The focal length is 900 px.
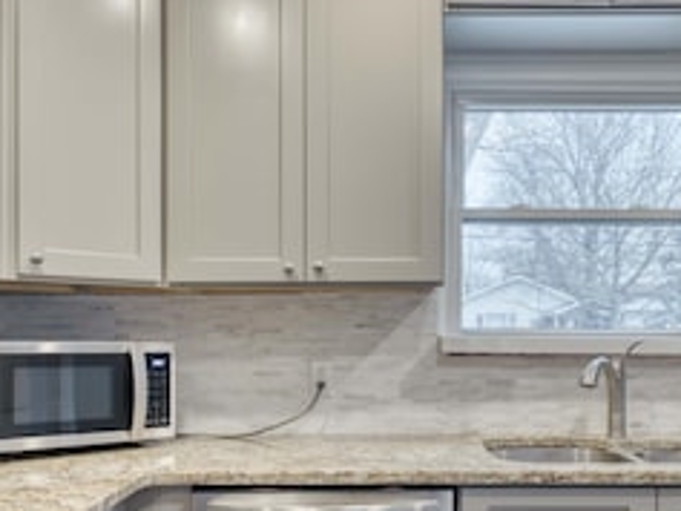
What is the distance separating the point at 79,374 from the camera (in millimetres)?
2252

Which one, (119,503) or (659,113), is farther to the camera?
(659,113)

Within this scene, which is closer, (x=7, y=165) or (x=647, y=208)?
(x=7, y=165)

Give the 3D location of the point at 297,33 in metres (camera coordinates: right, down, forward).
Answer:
(-0.10, -0.57, 2.41)

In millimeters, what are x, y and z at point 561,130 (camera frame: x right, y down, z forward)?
(685, -376, 2791)

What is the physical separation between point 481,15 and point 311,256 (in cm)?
78

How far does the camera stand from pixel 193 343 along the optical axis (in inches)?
106

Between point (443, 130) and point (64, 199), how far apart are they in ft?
3.42

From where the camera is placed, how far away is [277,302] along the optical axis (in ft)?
8.83

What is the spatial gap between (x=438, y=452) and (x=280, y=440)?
1.61 feet

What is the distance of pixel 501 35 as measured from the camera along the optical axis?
2.62 m

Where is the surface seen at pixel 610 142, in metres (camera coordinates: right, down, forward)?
(0.84, -0.34, 2.78)

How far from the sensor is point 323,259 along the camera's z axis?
237 cm

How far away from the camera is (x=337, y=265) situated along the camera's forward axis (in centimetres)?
236

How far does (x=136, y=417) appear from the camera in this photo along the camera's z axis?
232cm

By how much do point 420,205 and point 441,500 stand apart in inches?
30.8

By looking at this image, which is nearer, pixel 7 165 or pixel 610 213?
pixel 7 165

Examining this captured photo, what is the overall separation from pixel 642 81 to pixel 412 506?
1533 mm

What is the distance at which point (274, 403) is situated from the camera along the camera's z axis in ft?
8.71

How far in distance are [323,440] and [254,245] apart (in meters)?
0.60

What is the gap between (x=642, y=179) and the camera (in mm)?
2750
